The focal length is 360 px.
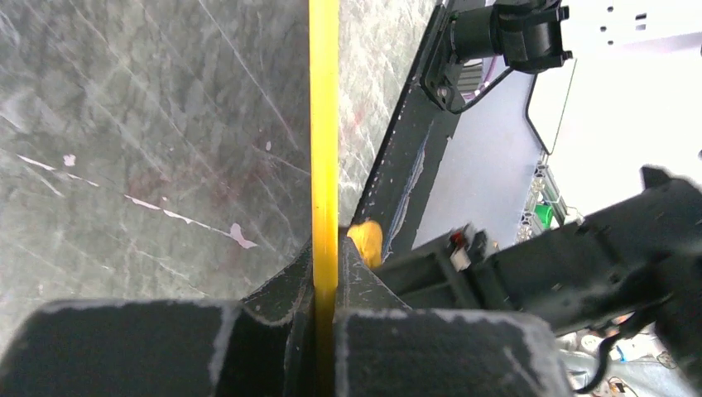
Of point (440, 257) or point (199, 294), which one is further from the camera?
point (199, 294)

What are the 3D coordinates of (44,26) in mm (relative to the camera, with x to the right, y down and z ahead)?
(-174, -100, 202)

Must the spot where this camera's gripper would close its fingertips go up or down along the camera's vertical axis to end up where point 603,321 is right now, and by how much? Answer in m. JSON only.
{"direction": "down", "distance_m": 0.048}

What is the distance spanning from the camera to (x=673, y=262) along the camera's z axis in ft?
0.550

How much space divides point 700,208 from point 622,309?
0.198ft

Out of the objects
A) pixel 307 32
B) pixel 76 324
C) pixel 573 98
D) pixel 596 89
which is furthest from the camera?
pixel 596 89

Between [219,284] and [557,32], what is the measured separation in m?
0.422

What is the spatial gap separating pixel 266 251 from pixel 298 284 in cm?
24.9

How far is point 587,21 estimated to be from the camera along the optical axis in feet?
1.166

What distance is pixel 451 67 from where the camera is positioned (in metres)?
0.487

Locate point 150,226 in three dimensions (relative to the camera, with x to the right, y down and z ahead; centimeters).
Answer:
(-14.4, 1.8, 25.6)

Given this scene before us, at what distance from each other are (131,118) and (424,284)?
0.223m

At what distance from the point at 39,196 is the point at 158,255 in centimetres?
8.1

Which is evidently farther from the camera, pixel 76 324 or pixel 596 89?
pixel 596 89

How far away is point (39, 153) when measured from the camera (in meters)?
0.208

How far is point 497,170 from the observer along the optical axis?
67.1 cm

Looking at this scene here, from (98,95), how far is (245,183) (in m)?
0.119

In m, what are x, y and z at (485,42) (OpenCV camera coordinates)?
(0.171, -0.200, 0.449)

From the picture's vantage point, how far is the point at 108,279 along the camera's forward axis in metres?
0.242

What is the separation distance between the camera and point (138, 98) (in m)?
0.239

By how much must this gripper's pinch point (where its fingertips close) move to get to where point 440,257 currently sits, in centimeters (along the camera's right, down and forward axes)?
(5.9, 1.6, 6.0)

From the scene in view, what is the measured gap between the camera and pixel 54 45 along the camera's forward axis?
206 millimetres

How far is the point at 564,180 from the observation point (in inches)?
37.97

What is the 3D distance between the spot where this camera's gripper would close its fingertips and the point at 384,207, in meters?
0.298

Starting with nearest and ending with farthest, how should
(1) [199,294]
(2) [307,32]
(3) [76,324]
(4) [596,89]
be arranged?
(3) [76,324]
(1) [199,294]
(2) [307,32]
(4) [596,89]

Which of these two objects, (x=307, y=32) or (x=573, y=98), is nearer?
(x=307, y=32)

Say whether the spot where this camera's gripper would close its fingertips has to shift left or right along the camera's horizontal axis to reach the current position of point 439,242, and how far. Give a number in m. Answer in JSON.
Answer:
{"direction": "right", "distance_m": 0.060}
